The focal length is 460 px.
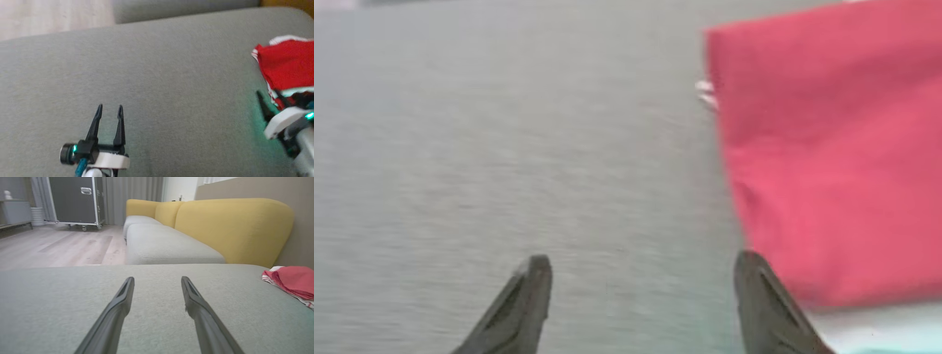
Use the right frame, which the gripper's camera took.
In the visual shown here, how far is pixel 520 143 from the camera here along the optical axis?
0.694 ft

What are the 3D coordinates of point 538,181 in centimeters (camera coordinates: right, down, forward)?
(-3.8, 0.2, 19.3)

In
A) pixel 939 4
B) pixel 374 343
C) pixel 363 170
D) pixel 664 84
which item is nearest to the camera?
pixel 374 343

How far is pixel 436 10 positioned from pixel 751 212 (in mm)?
277

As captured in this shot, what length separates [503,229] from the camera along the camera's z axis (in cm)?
17.6

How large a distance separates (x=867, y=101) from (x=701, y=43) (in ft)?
0.419

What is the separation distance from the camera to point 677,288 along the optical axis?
0.155m

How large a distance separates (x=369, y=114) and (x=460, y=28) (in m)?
0.096

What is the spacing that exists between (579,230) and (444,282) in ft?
0.171

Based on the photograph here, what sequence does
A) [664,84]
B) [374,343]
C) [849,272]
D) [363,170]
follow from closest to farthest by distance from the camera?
[849,272]
[374,343]
[363,170]
[664,84]

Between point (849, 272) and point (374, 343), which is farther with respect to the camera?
point (374, 343)

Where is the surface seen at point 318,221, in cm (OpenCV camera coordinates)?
(-12.6, 1.8, 18.4)

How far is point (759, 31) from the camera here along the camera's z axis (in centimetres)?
17.8

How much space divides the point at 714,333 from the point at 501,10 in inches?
10.47

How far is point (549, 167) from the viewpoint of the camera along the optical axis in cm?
19.9

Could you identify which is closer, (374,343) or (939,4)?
(374,343)

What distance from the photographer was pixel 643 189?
18.7 centimetres

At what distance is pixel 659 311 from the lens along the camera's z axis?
0.489 ft

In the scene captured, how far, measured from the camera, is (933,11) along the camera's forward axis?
165 mm

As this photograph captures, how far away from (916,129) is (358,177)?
0.220m

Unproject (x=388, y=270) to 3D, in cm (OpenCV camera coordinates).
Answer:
(-8.9, 3.4, 16.6)

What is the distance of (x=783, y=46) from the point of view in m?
0.172

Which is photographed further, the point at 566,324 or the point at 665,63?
the point at 665,63
